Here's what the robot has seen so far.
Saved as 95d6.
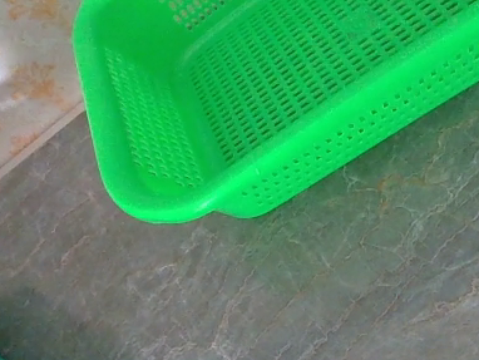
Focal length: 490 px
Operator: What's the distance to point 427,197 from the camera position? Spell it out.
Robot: Thirty centimetres.
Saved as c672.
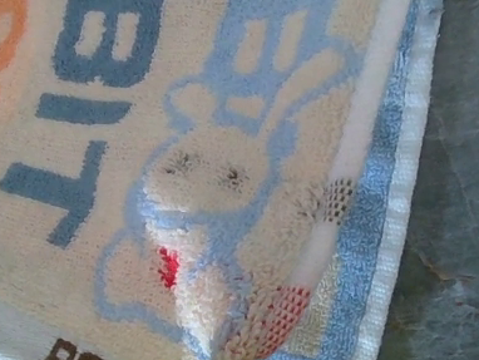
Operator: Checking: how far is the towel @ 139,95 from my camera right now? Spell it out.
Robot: Fifteen centimetres.
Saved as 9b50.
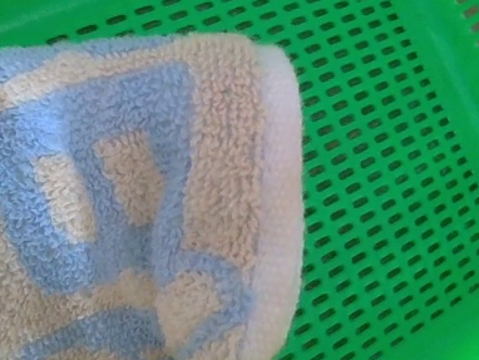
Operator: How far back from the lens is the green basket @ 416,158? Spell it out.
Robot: Twenty-two centimetres.
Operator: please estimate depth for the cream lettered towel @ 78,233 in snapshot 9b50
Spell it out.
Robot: Twelve centimetres.
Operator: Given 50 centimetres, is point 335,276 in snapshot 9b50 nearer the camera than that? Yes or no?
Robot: Yes.
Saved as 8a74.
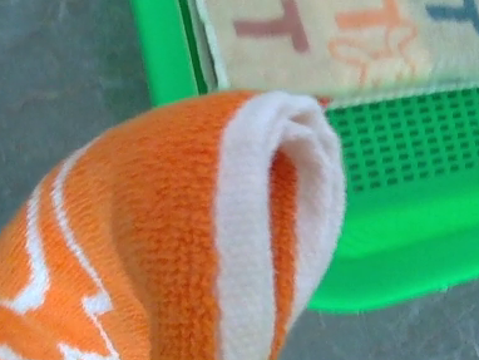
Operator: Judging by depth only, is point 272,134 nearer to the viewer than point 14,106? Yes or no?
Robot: Yes.
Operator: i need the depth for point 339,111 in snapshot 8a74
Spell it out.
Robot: Twenty-nine centimetres.
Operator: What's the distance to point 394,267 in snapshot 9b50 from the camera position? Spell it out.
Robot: Twenty-one centimetres.
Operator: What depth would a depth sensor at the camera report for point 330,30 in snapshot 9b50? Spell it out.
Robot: Twenty-one centimetres.
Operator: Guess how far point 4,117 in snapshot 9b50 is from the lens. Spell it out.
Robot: Twelve centimetres.
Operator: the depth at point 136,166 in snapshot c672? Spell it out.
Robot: Fourteen centimetres.
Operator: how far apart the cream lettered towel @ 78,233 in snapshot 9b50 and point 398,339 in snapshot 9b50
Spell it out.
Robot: Fifteen centimetres.
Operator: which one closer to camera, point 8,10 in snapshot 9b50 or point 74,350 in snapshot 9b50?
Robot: Point 74,350 in snapshot 9b50.
